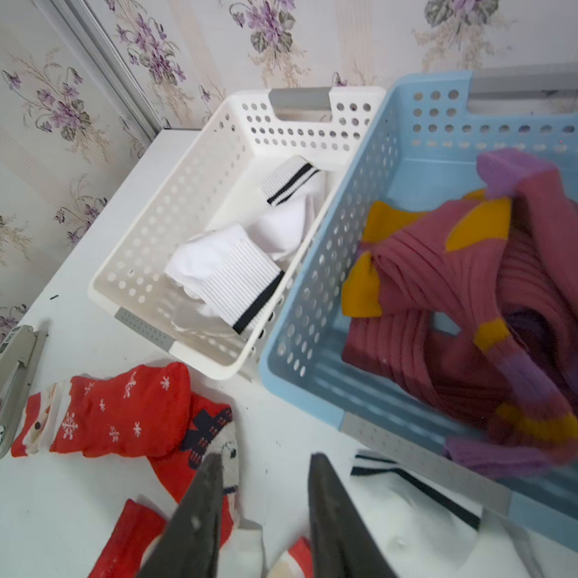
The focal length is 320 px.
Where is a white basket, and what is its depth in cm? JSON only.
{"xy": [209, 195], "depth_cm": 43.1}
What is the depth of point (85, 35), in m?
0.522
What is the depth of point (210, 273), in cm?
31.4
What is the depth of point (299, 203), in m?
0.323
